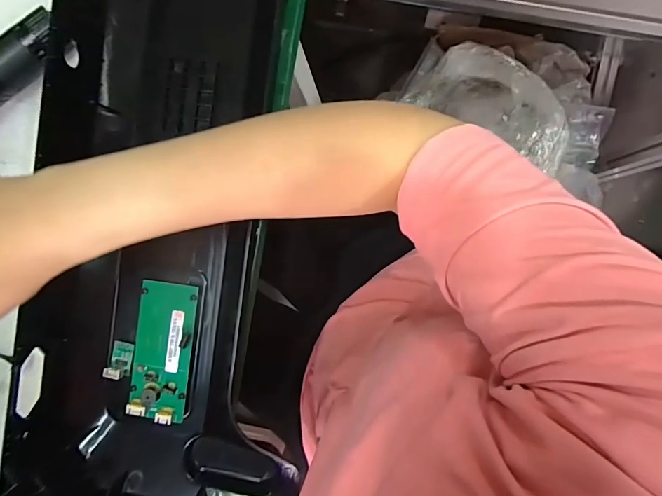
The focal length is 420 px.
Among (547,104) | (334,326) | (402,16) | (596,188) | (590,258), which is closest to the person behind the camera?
(590,258)

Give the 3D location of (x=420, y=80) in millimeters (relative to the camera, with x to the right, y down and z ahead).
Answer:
(172, -323, 811)

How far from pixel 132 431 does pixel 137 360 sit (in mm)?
60

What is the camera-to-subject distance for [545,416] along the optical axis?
0.155m

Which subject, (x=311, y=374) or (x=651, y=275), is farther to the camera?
(x=311, y=374)

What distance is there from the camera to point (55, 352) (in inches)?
12.44

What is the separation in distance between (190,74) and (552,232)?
0.288m

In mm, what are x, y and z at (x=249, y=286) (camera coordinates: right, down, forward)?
(-68, 32, 350)

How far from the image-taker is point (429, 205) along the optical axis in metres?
0.244

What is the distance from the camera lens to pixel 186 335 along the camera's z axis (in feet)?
1.098

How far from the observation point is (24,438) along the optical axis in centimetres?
29.6

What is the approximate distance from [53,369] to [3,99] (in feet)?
0.704

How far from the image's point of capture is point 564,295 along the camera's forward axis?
0.174 meters

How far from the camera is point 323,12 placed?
3.110 feet

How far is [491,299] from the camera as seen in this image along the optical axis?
19.8 cm

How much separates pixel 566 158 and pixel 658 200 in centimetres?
40.7

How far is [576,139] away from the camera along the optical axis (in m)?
0.826

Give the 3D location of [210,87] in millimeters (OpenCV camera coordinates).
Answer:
(-97, -128, 336)

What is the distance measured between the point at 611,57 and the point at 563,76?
0.678 ft

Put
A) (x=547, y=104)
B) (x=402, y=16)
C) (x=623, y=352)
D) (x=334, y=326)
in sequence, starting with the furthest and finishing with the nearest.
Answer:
(x=402, y=16) > (x=547, y=104) > (x=334, y=326) > (x=623, y=352)

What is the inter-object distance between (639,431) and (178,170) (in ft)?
0.769

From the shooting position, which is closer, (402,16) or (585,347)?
(585,347)

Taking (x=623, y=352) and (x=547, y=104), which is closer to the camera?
(x=623, y=352)
